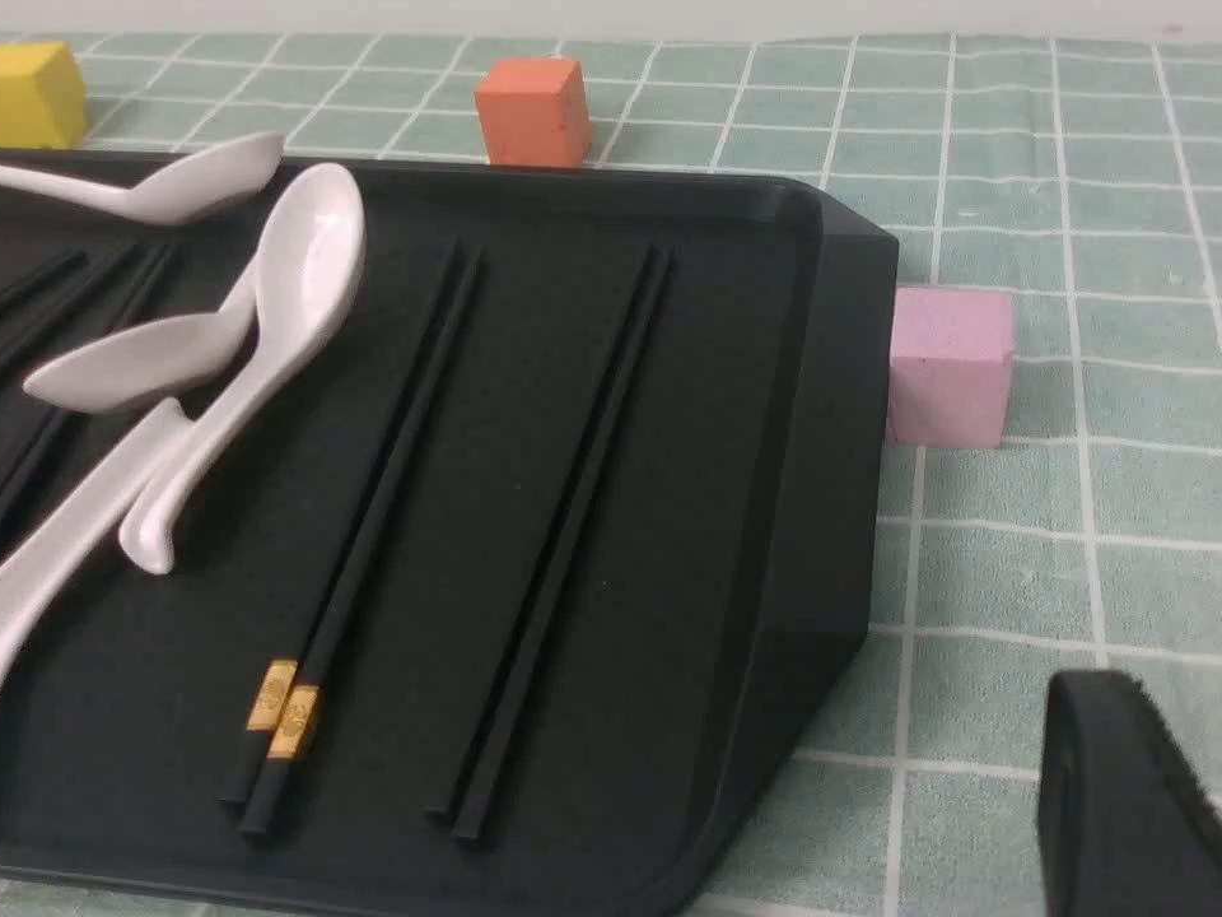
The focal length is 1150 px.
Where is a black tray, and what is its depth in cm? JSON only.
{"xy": [810, 420], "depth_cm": 33.2}
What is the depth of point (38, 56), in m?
0.52
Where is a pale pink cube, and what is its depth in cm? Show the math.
Pixel: (947, 368)
Edges: (945, 447), (956, 287)
Size in pixels = √((956 − 945)² + (447 − 287)²) = 160 px
Actual size ≈ 5.1 cm
Depth = focal length × actual size ÷ size in pixels = 1150 × 5.1 ÷ 160 = 36.7 cm
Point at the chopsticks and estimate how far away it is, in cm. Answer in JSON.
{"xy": [365, 511], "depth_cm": 35.1}
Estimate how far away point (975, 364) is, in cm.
34.7
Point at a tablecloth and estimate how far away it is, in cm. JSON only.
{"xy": [1193, 420], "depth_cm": 37.6}
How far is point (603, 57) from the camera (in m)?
0.62
